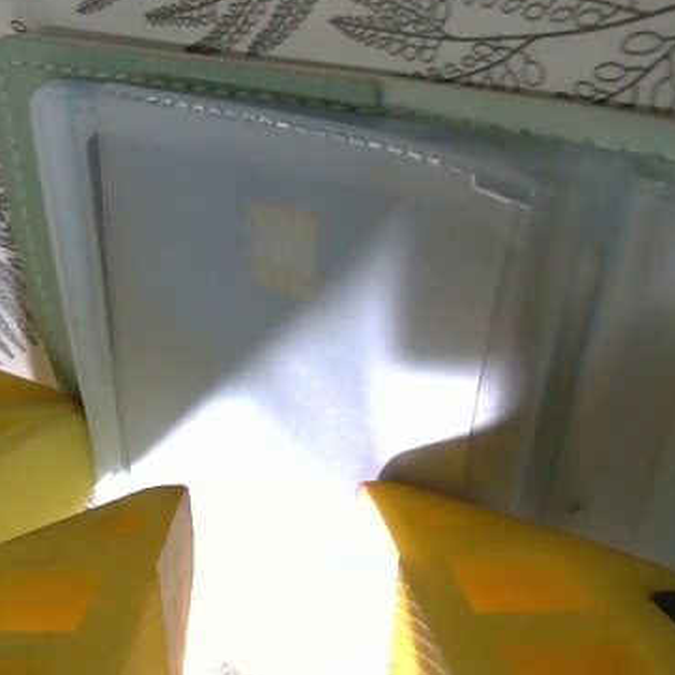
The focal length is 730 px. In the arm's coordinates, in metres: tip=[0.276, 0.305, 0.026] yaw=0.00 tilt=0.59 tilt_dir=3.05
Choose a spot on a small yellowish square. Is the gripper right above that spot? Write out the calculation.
Small yellowish square: at (281, 247)
Spot straight below the gripper: (322, 471)
Offset right in the picture ~ -0.005 m
Offset up in the picture ~ 0.033 m
Picture right, in the arm's axes = (cos(yaw), sin(yaw)) = (cos(0.00), sin(0.00)) = (1.000, 0.000)
Picture up, in the arm's axes = (-sin(yaw), cos(yaw)) = (0.000, 1.000)
Move = offset right * picture right + offset up * picture up = -0.005 * (1.000, 0.000) + 0.033 * (0.000, 1.000) = (-0.005, 0.033) m
Target = tip + move = (0.276, 0.305) + (-0.005, 0.033) = (0.271, 0.338) m
Distance to move = sqrt((-0.005)**2 + 0.033**2) = 0.033 m
Lined up (within 0.02 m)? 0.033 >= 0.02, so no
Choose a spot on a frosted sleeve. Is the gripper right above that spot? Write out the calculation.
Frosted sleeve: at (285, 316)
Spot straight below the gripper: (322, 471)
Offset right in the picture ~ -0.005 m
Offset up in the picture ~ 0.023 m
Picture right, in the arm's axes = (cos(yaw), sin(yaw)) = (cos(0.00), sin(0.00)) = (1.000, 0.000)
Picture up, in the arm's axes = (-sin(yaw), cos(yaw)) = (0.000, 1.000)
Move = offset right * picture right + offset up * picture up = -0.005 * (1.000, 0.000) + 0.023 * (0.000, 1.000) = (-0.005, 0.023) m
Target = tip + move = (0.276, 0.305) + (-0.005, 0.023) = (0.271, 0.328) m
Distance to move = sqrt((-0.005)**2 + 0.023**2) = 0.024 m
Lined up (within 0.02 m)? 0.024 >= 0.02, so no
